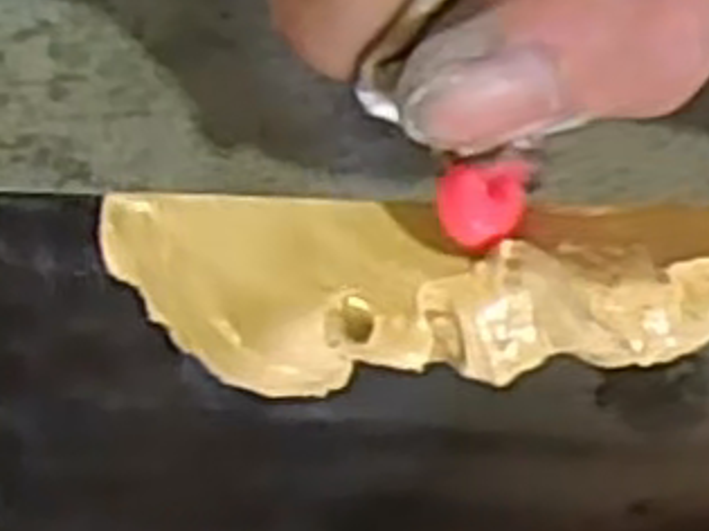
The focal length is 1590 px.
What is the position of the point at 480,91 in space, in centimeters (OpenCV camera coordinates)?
(1.4, -2.0, 18.1)

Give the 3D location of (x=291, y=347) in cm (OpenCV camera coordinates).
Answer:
(-0.8, 1.0, 20.1)

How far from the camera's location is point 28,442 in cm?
22.5

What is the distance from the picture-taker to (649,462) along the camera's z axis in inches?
8.20

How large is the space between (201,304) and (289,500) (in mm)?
32

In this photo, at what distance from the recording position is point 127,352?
21.9 cm

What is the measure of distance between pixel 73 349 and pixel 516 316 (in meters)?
0.065

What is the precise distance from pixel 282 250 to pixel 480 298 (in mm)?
27

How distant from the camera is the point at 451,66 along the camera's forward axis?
0.179 m

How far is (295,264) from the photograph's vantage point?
0.202 metres

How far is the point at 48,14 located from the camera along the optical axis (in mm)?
534

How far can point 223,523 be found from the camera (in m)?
0.222

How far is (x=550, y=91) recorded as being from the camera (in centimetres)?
18.4

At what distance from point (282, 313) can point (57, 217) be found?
3.7 cm

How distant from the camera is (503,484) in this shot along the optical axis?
0.697 ft

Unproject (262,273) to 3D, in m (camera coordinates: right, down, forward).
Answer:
(-0.012, 0.001, 0.203)

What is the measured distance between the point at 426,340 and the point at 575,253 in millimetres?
21

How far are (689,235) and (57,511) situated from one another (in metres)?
0.098
